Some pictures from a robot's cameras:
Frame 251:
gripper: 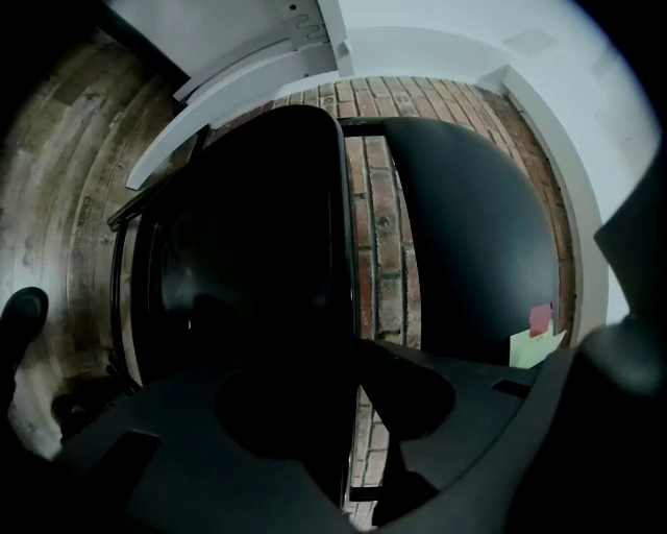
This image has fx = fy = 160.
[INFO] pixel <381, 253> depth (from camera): 12 inches
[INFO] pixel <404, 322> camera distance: 12 inches
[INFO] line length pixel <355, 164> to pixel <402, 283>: 12 inches
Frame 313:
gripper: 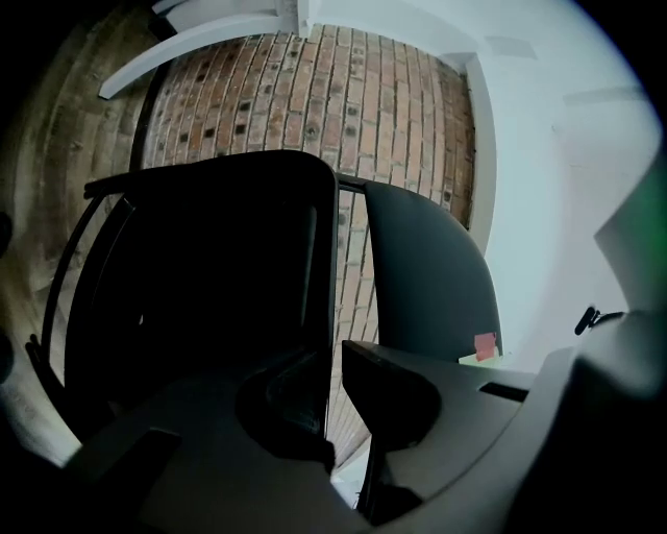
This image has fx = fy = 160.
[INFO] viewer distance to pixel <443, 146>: 18 inches
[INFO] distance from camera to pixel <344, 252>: 21 inches
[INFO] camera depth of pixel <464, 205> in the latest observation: 21 inches
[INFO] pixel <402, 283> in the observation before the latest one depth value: 12 inches
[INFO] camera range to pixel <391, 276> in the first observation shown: 12 inches
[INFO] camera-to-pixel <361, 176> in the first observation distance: 13 inches
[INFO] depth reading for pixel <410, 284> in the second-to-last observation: 12 inches
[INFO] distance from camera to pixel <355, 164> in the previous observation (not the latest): 13 inches
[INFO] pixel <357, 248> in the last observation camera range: 21 inches
